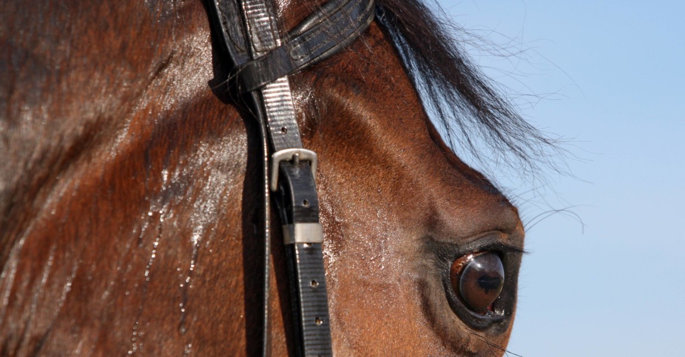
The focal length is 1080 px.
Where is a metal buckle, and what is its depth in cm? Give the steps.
Position in the image: (295, 159)
Opposite edges: (271, 170), (315, 153)
Apparent size = √((315 - 271)² + (170 - 153)²) = 47 px
Actual size ≈ 2.6 cm
Depth = focal length · actual size / apparent size = 1080 · 2.6 / 47 = 59.7 cm
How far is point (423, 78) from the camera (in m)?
0.70
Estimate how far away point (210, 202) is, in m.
0.58
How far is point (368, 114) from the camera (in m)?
0.63
